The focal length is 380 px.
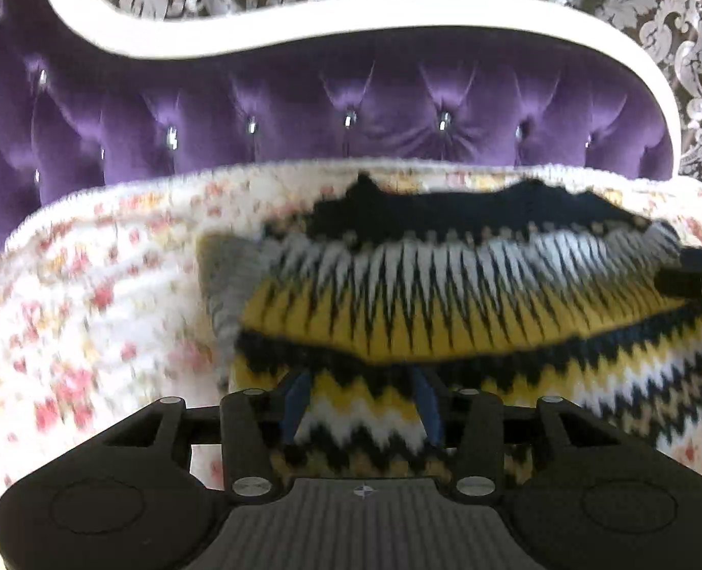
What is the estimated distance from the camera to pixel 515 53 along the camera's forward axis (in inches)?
11.86

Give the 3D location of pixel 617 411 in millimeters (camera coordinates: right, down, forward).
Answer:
(146, 69, 162)

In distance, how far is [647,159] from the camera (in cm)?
36.3

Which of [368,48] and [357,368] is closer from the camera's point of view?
[357,368]

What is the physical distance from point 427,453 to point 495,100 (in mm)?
325

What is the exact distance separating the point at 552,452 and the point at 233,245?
210 millimetres

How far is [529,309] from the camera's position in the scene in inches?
8.10

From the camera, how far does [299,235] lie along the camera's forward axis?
249 millimetres

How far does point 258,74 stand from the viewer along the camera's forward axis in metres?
0.32

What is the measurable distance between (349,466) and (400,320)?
0.08 m

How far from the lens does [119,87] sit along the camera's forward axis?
0.999ft

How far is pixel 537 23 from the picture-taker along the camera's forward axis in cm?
29.4

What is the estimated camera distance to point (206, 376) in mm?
200

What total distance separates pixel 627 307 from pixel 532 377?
0.326ft

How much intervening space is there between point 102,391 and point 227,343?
0.09 metres

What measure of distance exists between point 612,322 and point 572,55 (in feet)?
0.98

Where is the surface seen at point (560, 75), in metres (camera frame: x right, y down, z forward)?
(0.216, -0.219, 0.306)

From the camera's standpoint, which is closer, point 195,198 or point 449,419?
point 449,419

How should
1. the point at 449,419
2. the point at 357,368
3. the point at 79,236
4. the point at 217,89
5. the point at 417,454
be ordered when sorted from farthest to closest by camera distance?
1. the point at 217,89
2. the point at 79,236
3. the point at 357,368
4. the point at 417,454
5. the point at 449,419

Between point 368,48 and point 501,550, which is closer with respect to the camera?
point 501,550

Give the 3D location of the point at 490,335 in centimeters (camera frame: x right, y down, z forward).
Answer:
(7.6, 2.8, 19.6)

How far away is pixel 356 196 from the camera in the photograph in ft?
0.98

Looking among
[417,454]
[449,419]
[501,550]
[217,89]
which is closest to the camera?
[501,550]
